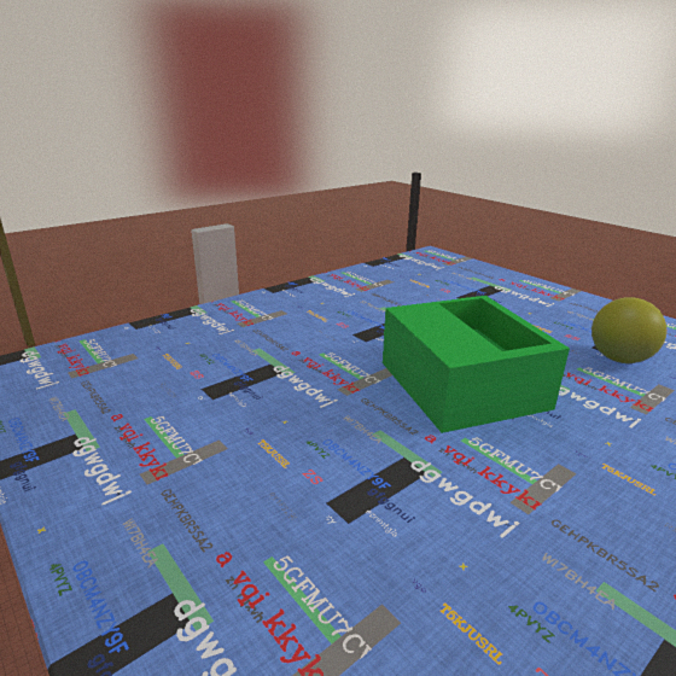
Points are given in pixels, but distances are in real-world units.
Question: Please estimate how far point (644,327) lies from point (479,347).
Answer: 18.7 centimetres

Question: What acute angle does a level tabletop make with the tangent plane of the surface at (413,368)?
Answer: 90°

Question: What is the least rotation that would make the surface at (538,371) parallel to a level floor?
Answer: 90°

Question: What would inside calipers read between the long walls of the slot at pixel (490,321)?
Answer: 4.9 centimetres

